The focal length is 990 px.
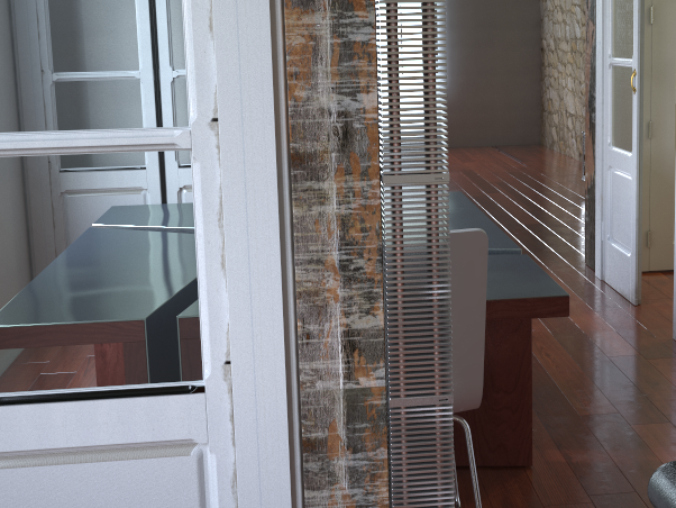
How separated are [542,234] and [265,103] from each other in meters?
5.01

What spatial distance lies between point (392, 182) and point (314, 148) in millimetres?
143

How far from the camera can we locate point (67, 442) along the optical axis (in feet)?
5.92

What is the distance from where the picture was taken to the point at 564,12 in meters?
10.2

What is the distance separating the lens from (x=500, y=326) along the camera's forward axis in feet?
9.83

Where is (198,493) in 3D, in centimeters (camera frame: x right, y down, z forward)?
(-25, 43, 185)

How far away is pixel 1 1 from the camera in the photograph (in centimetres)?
165

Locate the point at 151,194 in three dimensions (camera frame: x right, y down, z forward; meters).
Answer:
(-0.32, -0.10, 1.73)

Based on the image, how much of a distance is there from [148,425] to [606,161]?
3750mm

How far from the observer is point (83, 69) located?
1681mm

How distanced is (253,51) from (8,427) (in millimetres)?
774

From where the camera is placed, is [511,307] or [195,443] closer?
[195,443]

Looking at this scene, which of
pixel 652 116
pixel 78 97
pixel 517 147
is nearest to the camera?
pixel 78 97

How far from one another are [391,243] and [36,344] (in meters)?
0.64

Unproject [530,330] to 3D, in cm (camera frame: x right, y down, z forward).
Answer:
(58, 23, 299)

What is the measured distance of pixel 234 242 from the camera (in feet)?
5.67

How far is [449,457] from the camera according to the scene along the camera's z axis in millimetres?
1793

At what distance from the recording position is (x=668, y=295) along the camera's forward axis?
4.91 metres

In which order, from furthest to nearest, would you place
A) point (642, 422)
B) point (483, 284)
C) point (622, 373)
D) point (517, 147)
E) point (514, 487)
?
1. point (517, 147)
2. point (622, 373)
3. point (642, 422)
4. point (514, 487)
5. point (483, 284)

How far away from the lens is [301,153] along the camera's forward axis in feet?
5.54

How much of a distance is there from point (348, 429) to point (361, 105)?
1.89 ft

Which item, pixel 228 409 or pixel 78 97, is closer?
pixel 78 97

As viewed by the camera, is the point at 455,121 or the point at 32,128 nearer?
the point at 32,128
